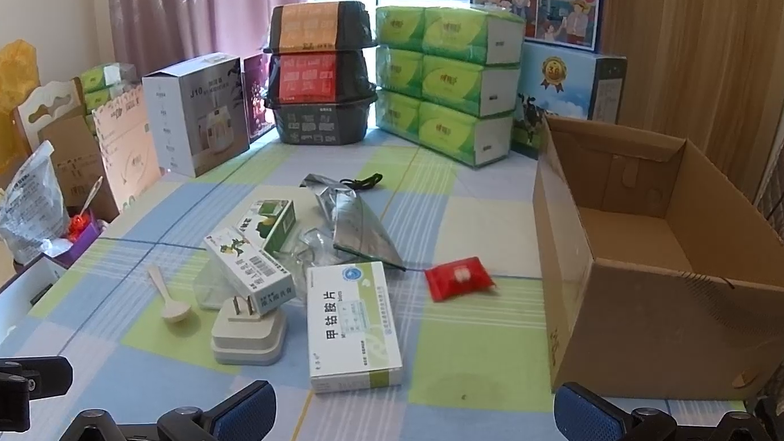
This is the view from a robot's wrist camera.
**Question:** Suppose a light puff of air blows the white plug adapter slightly toward the camera's left. Do the white plug adapter and the red packet @ [458, 276] end up further apart or closer together?
**Answer:** further apart

**Question:** Gust hitting the green-white box @ [271, 222] on its centre-facing side: would it move left or right in the photo?
**Answer:** left

**Question:** With a barrier placed midway between the red packet @ [458, 276] and the white plug adapter, which side of it in the image, right or left, would the arm reach to grab the white plug adapter?
**Answer:** left

